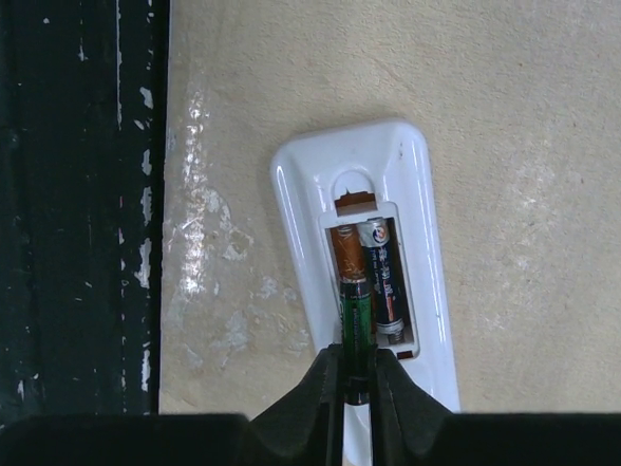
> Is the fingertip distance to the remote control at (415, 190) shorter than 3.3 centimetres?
no
